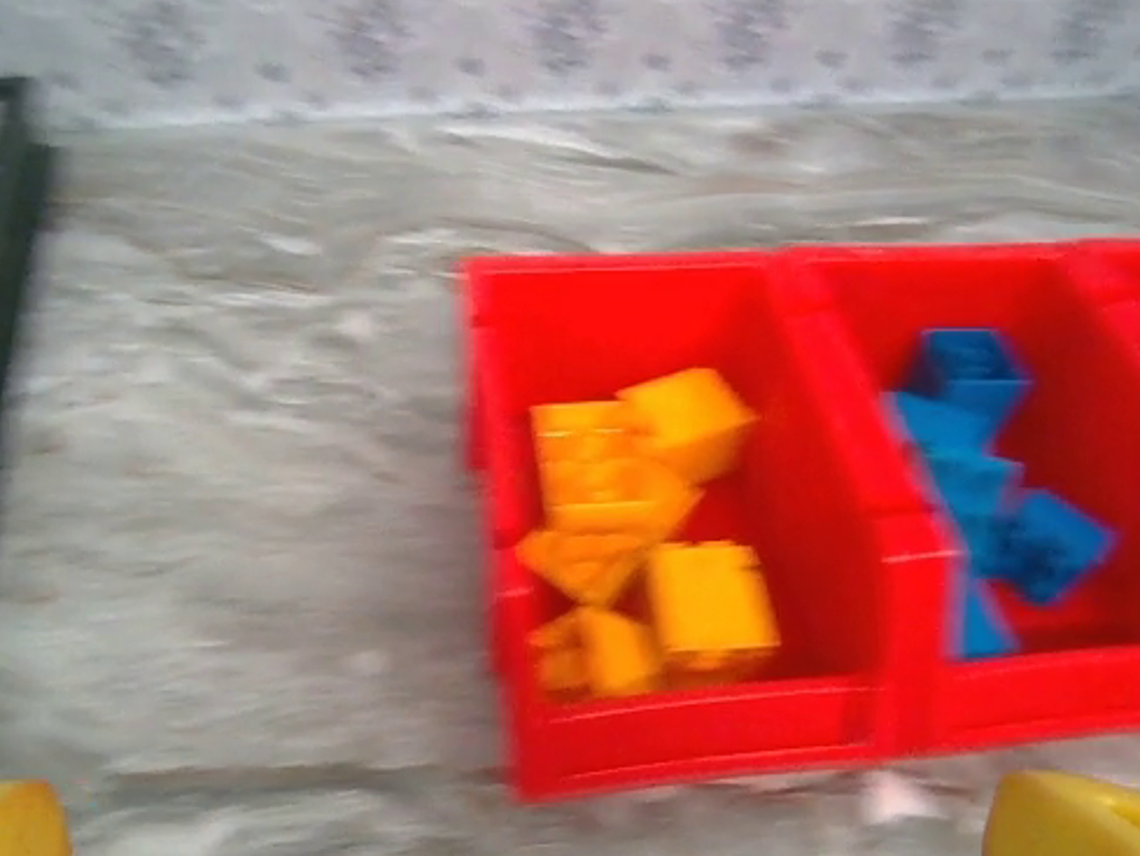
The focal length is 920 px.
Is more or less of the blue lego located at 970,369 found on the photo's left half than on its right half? less
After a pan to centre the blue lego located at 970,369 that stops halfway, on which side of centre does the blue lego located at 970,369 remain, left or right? right
